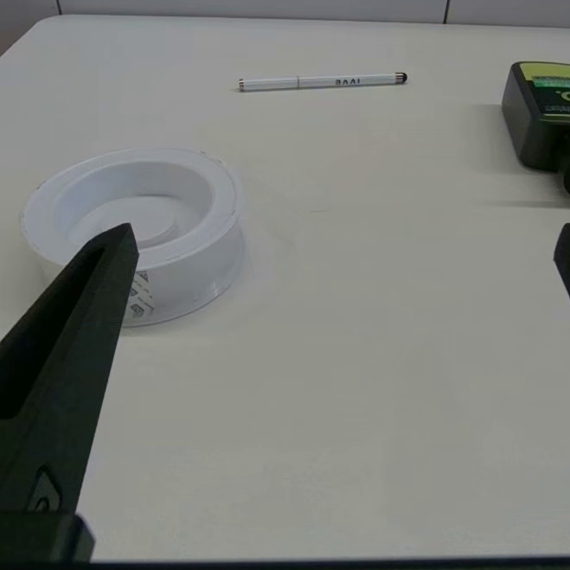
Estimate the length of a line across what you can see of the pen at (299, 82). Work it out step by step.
Actual size: about 14.0 cm
Edge pixels: (238, 85), (406, 77)
Apparent size = sqrt((406 - 238)^2 + (85 - 77)^2) = 168 px
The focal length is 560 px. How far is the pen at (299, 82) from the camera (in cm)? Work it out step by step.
Distance from the camera = focal length * actual size / apparent size = 560 * 14.0 / 168 = 46.7 cm
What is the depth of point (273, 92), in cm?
44.6
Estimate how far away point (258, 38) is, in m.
0.530
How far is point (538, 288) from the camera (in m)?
0.283
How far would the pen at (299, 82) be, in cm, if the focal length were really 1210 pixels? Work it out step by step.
Distance from the camera = focal length * actual size / apparent size = 1210 * 14.0 / 168 = 100.8 cm
